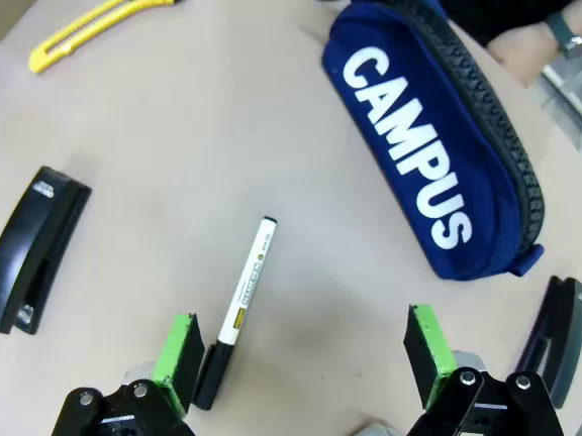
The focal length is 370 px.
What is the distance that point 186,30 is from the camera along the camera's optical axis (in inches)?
10.27

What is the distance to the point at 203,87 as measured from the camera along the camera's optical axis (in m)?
0.257

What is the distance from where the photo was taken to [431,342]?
11.3cm

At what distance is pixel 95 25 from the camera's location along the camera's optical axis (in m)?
0.243

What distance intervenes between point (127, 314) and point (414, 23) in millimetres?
264

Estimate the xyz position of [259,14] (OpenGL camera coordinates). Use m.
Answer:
(-0.025, 0.168, -0.272)

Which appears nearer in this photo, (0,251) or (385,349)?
(0,251)

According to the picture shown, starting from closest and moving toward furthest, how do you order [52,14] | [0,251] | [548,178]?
[0,251] → [52,14] → [548,178]

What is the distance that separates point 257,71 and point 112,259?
0.174 m

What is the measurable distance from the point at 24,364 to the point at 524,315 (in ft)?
1.363

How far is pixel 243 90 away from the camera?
26.1cm

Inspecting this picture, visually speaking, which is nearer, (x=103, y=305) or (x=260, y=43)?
(x=103, y=305)

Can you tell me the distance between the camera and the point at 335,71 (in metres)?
0.259

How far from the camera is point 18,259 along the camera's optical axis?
18.1 cm

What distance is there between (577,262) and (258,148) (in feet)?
1.073

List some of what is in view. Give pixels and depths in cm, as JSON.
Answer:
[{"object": "counter", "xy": [211, 97], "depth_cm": 25.7}]

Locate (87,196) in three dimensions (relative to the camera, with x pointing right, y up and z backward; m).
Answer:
(-0.143, 0.016, -0.232)

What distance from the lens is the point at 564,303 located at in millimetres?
254
